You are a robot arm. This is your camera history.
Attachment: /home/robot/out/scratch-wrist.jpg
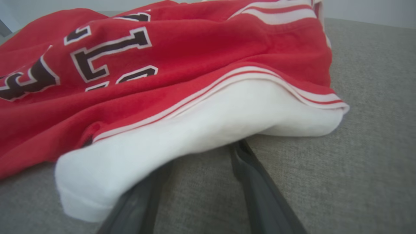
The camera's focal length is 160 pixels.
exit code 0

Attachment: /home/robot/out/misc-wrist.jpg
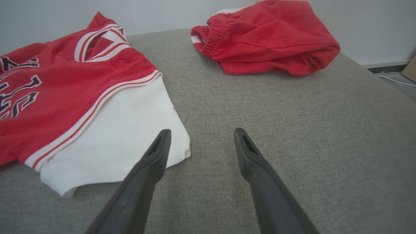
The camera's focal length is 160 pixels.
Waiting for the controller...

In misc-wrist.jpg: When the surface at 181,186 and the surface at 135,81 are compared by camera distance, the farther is the surface at 135,81.
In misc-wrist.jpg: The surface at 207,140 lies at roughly 6 inches from the camera.
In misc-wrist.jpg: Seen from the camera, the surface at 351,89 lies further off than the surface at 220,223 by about 3 inches.
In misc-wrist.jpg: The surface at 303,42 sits 7 inches from the camera.
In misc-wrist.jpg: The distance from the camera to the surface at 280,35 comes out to 7 inches.
